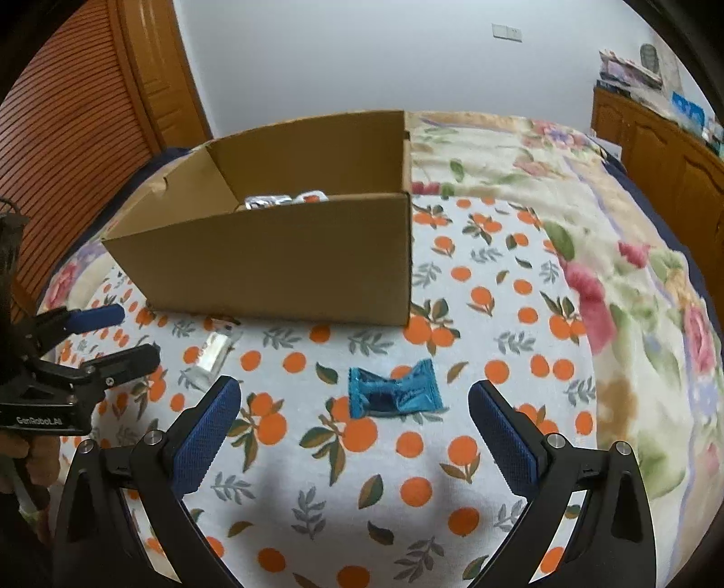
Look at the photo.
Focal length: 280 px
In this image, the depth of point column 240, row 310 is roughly 251 millimeters.
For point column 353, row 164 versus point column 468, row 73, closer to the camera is point column 353, row 164.
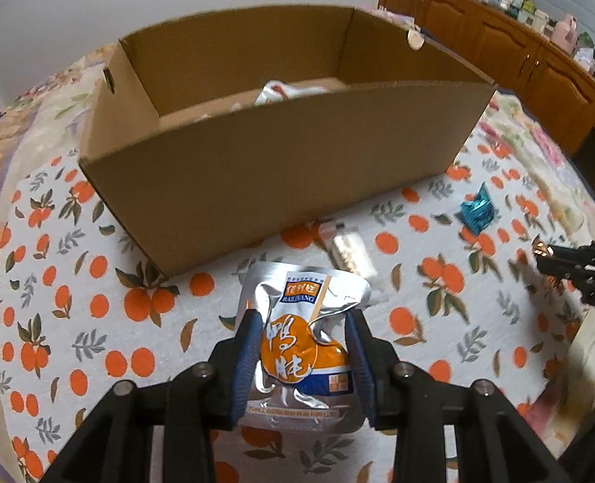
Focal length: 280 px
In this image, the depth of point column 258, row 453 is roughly 133 millimeters.
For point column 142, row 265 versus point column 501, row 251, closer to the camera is point column 142, row 265.
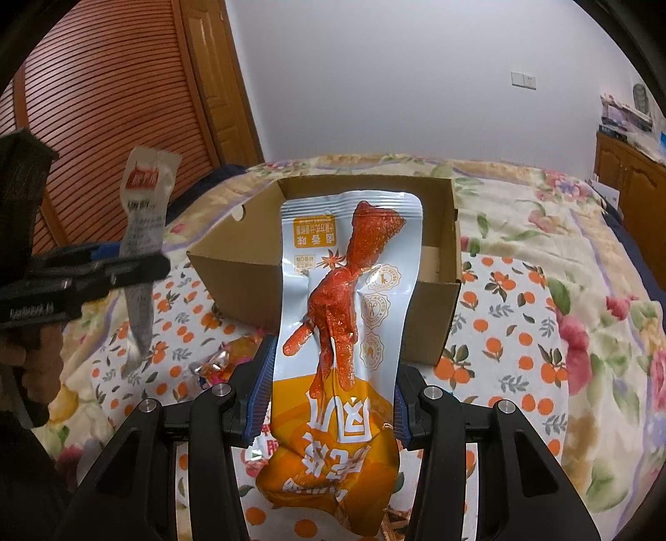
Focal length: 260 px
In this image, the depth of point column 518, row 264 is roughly 333 millimeters.
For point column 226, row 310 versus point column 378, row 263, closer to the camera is point column 378, row 263.
